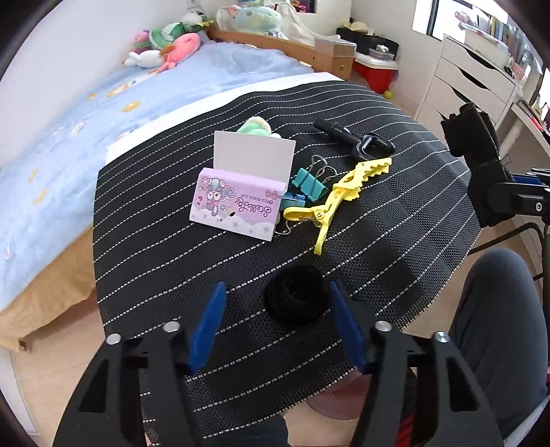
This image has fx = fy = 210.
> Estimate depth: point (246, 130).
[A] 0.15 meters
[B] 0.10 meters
[A]
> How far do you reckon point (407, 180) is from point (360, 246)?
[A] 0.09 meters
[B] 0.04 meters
[A]
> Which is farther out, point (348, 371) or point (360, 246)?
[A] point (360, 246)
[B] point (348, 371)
[A]
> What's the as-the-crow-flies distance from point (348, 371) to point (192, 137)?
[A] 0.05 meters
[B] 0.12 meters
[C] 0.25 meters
[C]
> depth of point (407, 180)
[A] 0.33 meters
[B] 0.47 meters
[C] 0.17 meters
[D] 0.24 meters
[C]
